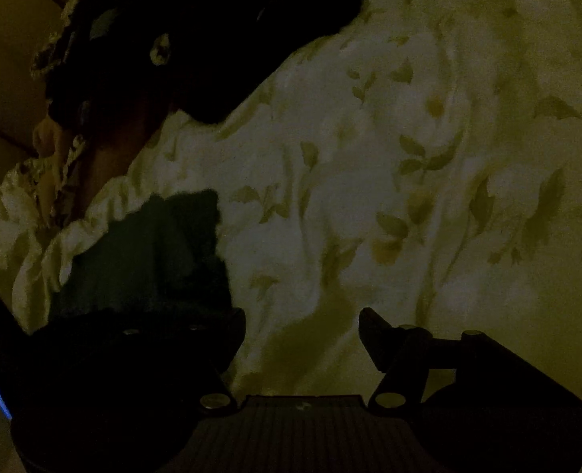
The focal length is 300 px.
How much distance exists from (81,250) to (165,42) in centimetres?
33.0

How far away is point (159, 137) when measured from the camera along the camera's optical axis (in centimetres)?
42.5

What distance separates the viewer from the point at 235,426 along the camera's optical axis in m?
0.05

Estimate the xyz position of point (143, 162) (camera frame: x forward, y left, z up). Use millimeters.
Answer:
(423, 235, 120)

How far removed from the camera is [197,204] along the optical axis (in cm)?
31.7

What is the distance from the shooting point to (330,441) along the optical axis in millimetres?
47

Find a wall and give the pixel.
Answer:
[3,62]

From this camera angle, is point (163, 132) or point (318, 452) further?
point (163, 132)

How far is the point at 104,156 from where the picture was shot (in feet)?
1.38

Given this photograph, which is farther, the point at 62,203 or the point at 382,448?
the point at 62,203

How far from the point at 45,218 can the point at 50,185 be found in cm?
6.6

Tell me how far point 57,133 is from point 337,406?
660 mm

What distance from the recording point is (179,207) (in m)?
0.32

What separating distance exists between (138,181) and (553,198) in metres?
0.49

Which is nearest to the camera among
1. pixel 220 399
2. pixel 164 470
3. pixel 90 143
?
pixel 164 470

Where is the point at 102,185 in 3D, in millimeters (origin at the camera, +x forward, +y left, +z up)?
(433, 326, 92)

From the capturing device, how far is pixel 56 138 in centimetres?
43.8

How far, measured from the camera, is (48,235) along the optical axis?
427mm
